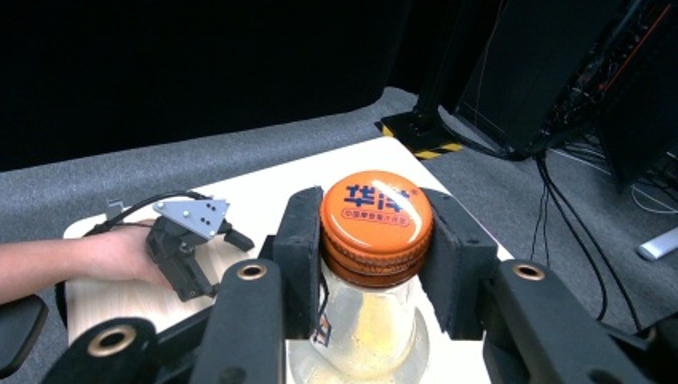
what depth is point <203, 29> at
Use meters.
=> 1.02
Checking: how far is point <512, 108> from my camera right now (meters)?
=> 1.67
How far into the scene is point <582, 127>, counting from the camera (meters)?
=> 1.88
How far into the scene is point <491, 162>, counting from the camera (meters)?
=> 1.74
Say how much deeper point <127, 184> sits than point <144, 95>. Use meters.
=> 0.31
